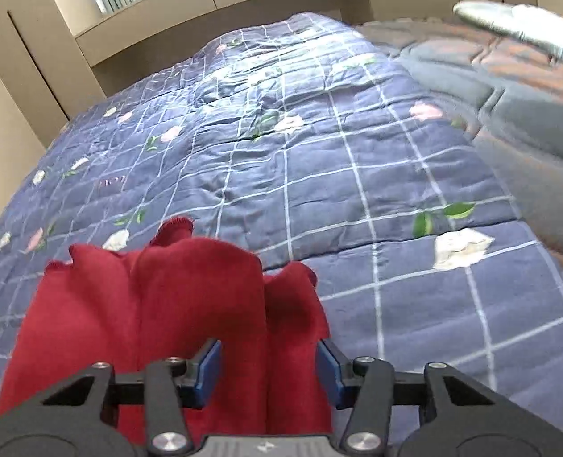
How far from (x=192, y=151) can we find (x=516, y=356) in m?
0.436

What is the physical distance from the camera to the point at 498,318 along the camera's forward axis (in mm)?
172

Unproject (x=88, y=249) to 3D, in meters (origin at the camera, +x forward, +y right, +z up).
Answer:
(0.229, -0.152, -0.013)

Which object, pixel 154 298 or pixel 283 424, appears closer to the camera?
pixel 283 424

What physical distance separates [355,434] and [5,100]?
2137 millimetres

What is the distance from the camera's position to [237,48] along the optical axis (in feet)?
2.628

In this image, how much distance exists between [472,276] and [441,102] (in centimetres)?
36.1

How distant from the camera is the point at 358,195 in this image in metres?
0.288

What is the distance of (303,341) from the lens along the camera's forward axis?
176mm

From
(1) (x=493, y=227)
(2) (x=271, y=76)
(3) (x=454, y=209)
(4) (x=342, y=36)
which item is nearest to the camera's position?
(1) (x=493, y=227)

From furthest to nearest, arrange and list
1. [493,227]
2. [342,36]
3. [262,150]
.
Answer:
[342,36] → [262,150] → [493,227]

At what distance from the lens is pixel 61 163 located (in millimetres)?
678

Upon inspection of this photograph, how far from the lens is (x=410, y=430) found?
5.76 inches

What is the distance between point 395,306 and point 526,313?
3.62 inches

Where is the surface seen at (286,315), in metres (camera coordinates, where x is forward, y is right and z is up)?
(0.189, 0.003, -0.051)

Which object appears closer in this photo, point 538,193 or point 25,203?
point 538,193

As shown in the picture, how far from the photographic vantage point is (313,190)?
0.308 metres

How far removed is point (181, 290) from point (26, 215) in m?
0.605

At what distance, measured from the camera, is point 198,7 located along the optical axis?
1221mm

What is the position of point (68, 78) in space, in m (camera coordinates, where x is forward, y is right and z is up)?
(1.347, -1.088, 0.828)

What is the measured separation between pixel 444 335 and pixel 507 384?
0.053m

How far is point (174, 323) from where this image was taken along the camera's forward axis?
0.160 metres

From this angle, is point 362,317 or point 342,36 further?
point 342,36
